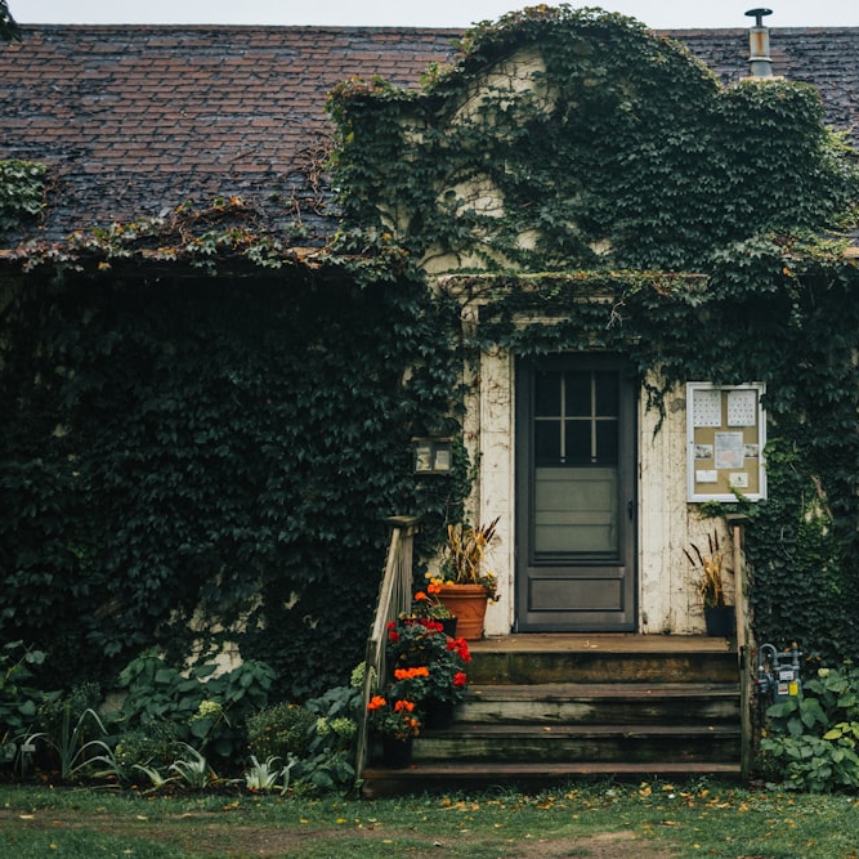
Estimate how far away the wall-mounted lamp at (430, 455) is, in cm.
919.5
